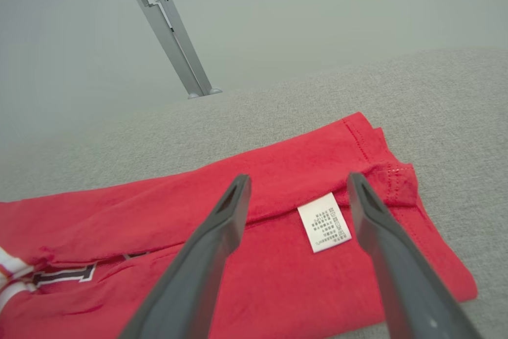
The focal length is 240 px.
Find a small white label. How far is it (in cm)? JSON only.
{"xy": [325, 223], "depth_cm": 15.8}
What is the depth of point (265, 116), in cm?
28.1
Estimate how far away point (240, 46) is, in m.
0.622
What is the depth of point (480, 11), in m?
0.588
